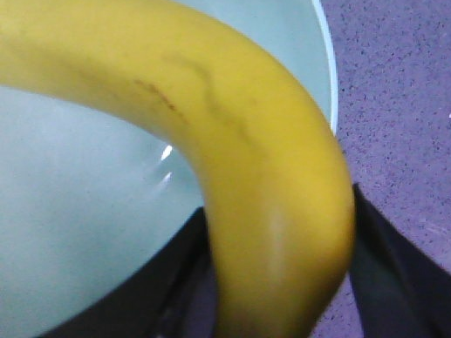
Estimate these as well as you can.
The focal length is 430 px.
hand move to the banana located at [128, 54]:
left by 4 centimeters; up by 5 centimeters; forward by 1 centimeter
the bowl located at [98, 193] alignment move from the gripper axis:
left by 9 centimeters; down by 4 centimeters
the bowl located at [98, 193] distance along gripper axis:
10 centimeters
